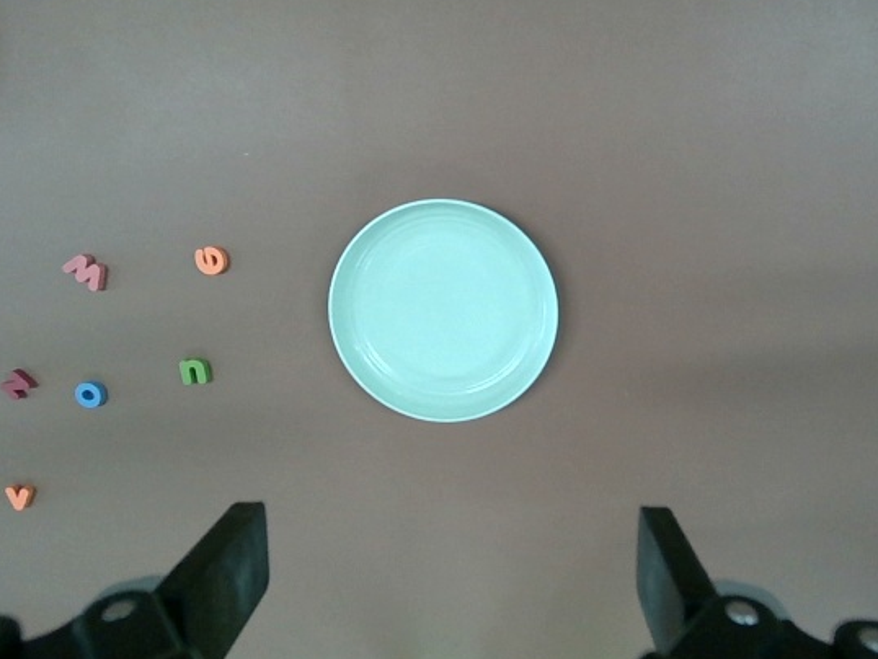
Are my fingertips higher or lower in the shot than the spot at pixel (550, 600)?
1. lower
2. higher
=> 2
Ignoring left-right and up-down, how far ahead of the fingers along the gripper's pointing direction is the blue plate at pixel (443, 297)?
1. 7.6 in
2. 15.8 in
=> 2
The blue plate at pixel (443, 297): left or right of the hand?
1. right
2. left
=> 2
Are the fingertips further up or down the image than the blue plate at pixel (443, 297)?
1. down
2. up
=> 1
